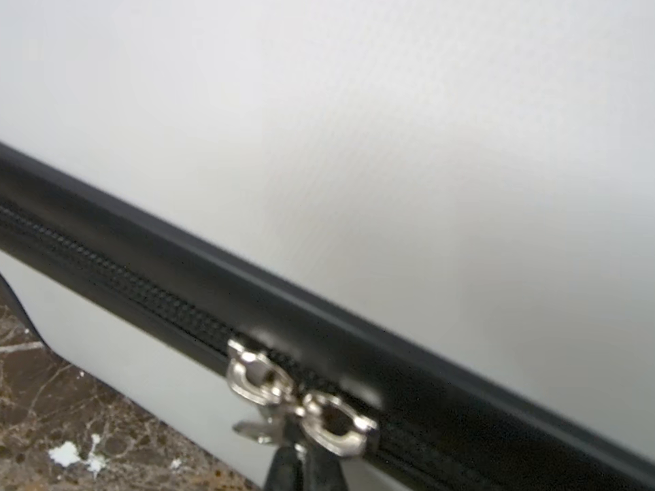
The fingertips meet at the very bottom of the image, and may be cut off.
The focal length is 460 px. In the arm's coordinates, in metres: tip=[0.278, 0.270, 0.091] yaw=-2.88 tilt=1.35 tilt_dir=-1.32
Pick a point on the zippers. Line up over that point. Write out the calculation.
Zippers: pixel (105, 266)
Spot straight below the gripper: (306, 464)
Error right in the image: about -0.042 m
Error up in the image: about 0.022 m
Image right, in the arm's axes = (cos(yaw), sin(yaw)) = (cos(-2.88), sin(-2.88)) = (-0.966, -0.259)
Image up, in the arm's axes = (-sin(yaw), cos(yaw)) = (0.259, -0.966)
Move = error right * image right + error up * image up = -0.042 * (-0.966, -0.259) + 0.022 * (0.259, -0.966) = (0.046, -0.010) m
Goal = tip + move = (0.278, 0.270) + (0.046, -0.010) = (0.324, 0.260) m
Length of the move = sqrt(0.046^2 + (-0.010)^2) = 0.047 m
Lined up before the move (within 0.02 m)? 0.047 >= 0.02, so no
